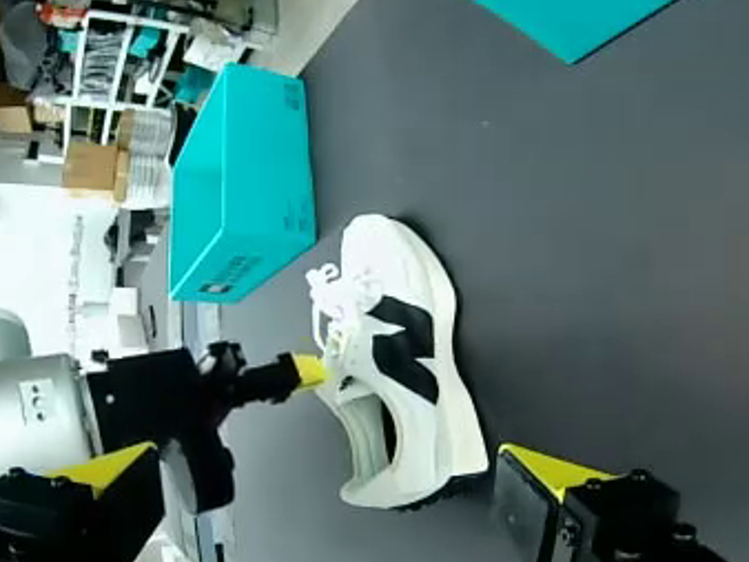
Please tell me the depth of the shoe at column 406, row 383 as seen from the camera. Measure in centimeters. Looks like 36.8 centimeters.
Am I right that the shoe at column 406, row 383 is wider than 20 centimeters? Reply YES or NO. NO
